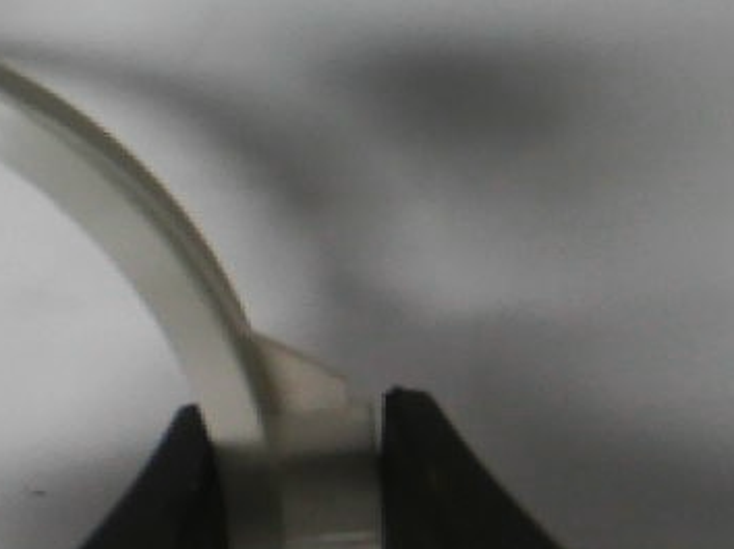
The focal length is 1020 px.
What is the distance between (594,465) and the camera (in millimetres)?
175

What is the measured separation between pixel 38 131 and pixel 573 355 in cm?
10.2

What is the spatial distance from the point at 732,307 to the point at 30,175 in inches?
4.76

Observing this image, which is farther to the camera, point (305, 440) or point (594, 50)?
point (594, 50)

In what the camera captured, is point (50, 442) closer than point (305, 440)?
No

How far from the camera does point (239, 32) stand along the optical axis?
16.1 centimetres

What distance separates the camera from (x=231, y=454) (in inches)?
4.00

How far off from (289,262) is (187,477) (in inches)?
2.93

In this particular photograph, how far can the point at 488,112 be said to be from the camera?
167mm

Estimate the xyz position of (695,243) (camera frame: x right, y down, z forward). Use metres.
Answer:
(0.054, -0.005, 0.174)

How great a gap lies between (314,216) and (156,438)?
0.145 ft

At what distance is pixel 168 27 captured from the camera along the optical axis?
16.0 centimetres

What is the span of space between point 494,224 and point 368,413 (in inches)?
2.61

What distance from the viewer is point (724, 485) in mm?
178

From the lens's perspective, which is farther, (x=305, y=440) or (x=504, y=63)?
(x=504, y=63)

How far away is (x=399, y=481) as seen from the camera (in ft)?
0.311

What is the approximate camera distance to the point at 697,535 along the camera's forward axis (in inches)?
7.03

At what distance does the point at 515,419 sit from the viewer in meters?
0.173

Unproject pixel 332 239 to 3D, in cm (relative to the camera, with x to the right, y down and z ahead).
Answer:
(-0.6, -0.6, 16.6)

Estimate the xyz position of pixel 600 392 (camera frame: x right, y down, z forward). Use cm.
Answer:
(3.8, 1.9, 17.4)
